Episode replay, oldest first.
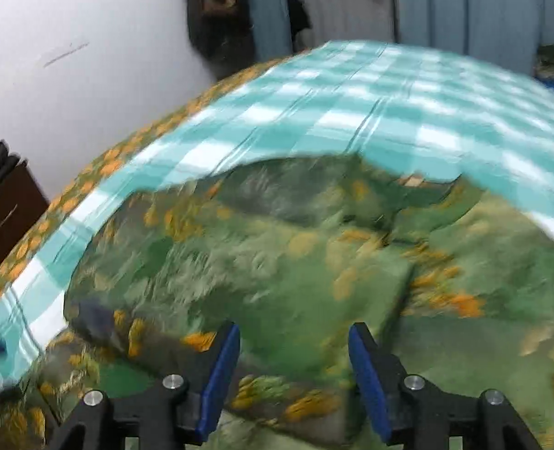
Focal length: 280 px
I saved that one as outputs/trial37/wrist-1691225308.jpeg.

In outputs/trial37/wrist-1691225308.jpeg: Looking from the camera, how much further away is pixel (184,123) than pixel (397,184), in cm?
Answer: 34.4
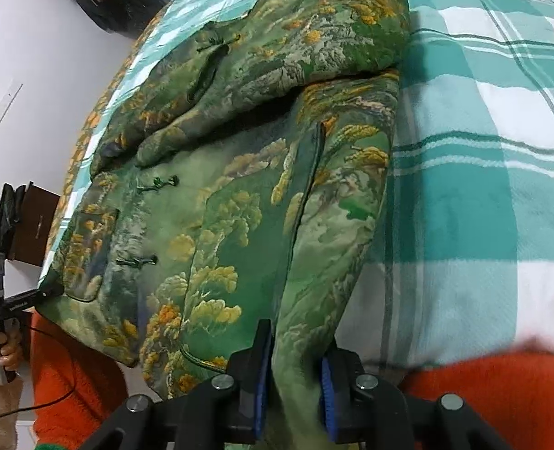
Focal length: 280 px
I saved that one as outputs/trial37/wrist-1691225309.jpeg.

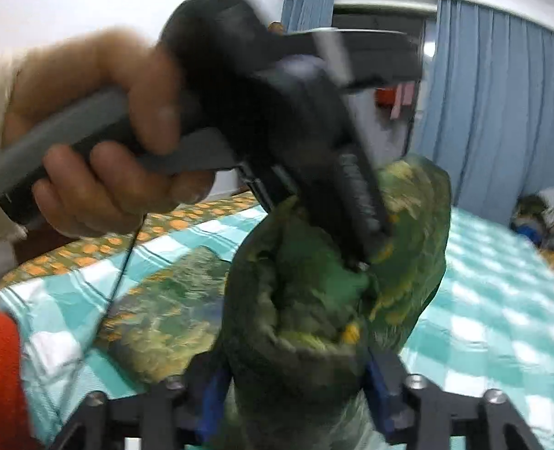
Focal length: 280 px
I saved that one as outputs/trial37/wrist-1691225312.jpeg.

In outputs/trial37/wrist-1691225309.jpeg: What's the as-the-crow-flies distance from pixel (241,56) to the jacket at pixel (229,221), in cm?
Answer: 22.0
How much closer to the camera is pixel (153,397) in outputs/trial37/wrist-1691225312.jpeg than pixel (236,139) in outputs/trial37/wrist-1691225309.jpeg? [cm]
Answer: 18.9
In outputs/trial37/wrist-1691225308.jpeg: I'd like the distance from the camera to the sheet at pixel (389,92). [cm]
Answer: 60.3
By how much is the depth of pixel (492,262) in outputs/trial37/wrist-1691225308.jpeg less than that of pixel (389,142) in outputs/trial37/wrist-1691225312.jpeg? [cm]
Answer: 356.7
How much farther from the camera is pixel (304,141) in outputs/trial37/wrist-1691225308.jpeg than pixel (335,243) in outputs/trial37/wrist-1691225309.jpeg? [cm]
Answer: 32.3
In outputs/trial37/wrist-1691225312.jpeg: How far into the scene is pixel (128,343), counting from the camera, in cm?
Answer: 27.9
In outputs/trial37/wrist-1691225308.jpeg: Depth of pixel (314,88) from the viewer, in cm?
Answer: 66.1
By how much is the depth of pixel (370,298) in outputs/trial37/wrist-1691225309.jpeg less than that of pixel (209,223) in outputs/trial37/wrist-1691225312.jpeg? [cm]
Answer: 62.0
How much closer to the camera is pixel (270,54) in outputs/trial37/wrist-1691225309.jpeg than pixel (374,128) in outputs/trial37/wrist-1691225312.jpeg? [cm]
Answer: 359.3
